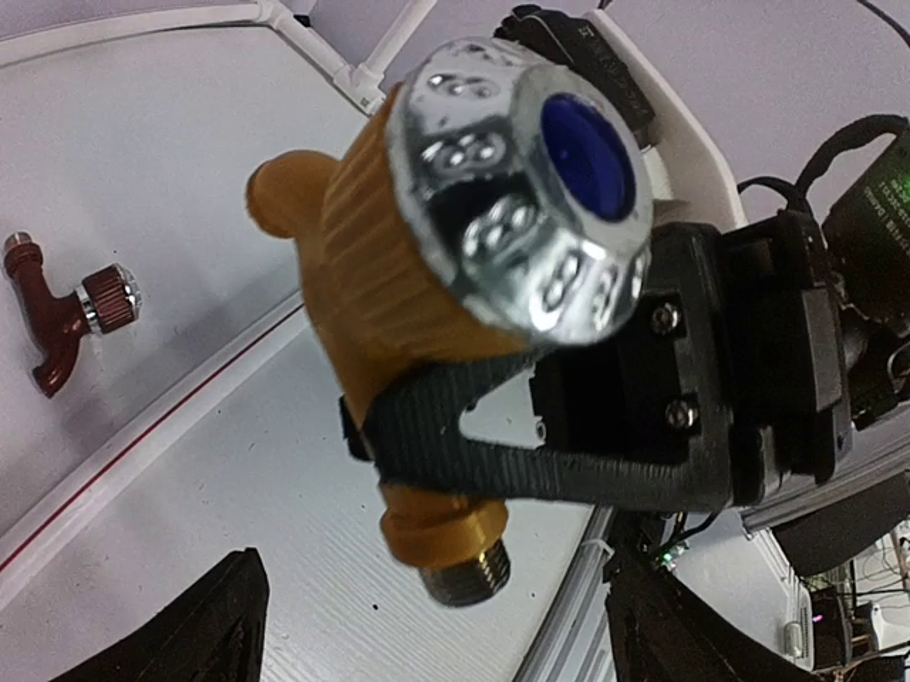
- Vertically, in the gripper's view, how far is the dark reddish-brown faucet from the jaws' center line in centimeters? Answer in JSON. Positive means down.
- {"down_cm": -0.2}
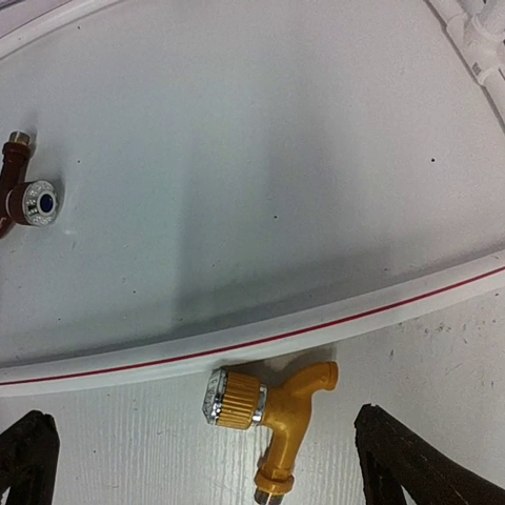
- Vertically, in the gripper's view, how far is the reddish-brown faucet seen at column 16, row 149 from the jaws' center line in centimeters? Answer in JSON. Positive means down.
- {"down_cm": -4.1}
